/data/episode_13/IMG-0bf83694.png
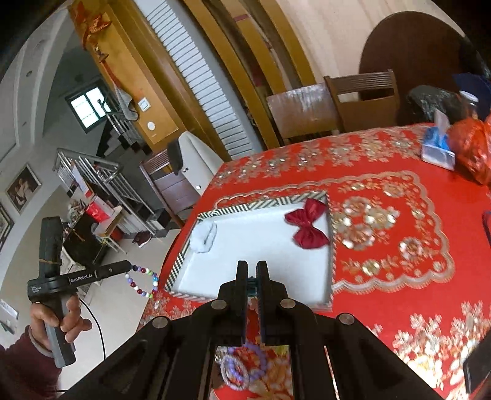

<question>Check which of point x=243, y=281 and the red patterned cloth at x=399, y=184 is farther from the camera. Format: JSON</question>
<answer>{"estimate": "red patterned cloth at x=399, y=184"}</answer>
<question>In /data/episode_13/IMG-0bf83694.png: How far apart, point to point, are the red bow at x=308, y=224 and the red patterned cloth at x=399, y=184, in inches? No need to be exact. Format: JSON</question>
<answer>{"estimate_in": 9}</answer>
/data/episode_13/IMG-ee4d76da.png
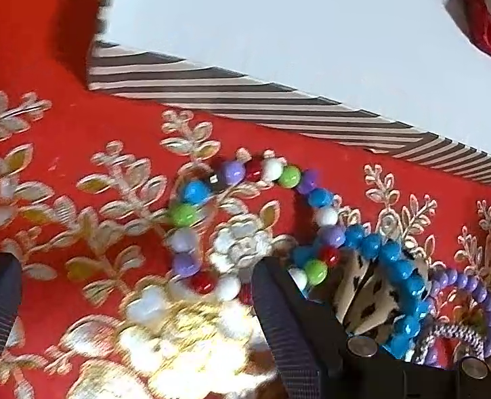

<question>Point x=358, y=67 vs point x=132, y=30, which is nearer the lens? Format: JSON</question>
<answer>{"estimate": "point x=132, y=30"}</answer>
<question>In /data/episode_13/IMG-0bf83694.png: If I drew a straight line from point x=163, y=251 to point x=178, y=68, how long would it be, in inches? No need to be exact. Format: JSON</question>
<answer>{"estimate_in": 68}</answer>
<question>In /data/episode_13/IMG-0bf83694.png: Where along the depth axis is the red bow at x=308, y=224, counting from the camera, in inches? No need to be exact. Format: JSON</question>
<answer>{"estimate_in": 13}</answer>
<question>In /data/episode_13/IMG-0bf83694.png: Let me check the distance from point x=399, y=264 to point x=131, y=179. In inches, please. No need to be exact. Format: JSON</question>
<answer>{"estimate_in": 119}</answer>
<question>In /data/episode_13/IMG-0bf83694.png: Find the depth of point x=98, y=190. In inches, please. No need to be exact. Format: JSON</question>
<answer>{"estimate_in": 86}</answer>
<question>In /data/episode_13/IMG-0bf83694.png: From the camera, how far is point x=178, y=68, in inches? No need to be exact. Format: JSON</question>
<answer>{"estimate_in": 33}</answer>
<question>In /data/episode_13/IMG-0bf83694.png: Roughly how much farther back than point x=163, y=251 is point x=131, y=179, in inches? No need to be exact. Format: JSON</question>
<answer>{"estimate_in": 20}</answer>
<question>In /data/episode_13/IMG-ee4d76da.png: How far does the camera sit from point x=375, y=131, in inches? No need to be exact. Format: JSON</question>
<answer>{"estimate_in": 7}</answer>
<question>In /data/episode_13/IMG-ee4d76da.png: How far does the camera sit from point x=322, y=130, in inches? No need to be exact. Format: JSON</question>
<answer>{"estimate_in": 7}</answer>
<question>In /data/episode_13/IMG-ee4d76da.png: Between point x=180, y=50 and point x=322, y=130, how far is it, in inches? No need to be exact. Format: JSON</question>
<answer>{"estimate_in": 3}</answer>
